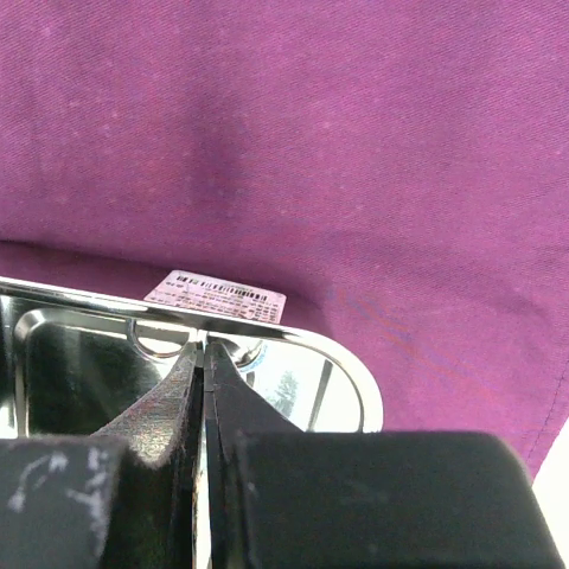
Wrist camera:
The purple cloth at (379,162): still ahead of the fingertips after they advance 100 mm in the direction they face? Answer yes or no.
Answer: no
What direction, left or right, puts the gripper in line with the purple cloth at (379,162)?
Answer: The purple cloth at (379,162) is positioned to the gripper's right.
